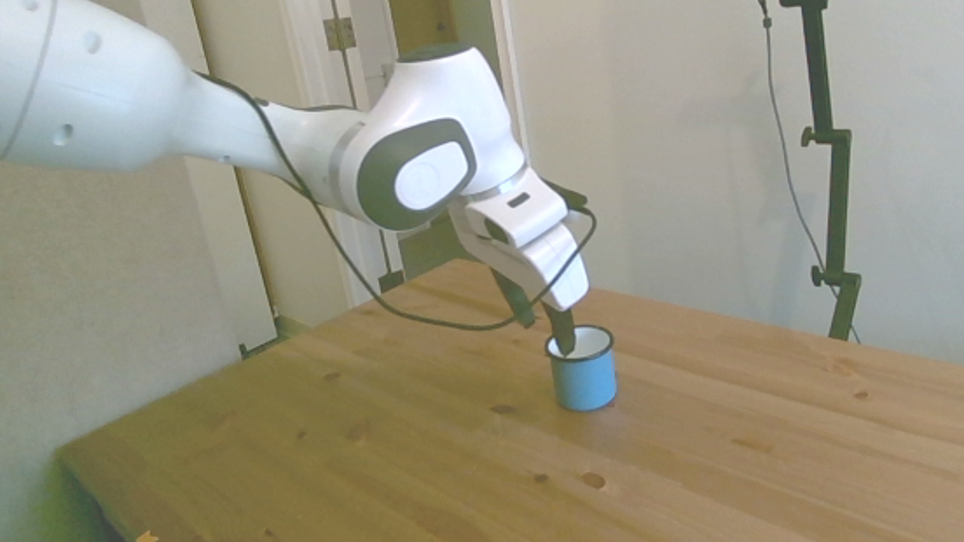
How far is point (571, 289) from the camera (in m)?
0.638
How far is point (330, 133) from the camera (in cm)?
59.7
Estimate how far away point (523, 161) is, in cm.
65.5
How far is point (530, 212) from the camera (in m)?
0.622
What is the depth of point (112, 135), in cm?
41.5
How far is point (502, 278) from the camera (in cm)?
75.9
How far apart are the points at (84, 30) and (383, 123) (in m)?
0.213
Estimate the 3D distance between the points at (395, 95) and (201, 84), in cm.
14.6
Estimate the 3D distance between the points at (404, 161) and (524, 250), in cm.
14.1
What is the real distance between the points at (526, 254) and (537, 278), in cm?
4.2
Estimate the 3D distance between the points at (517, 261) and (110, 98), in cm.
36.7
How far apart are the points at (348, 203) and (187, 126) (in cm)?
13.1
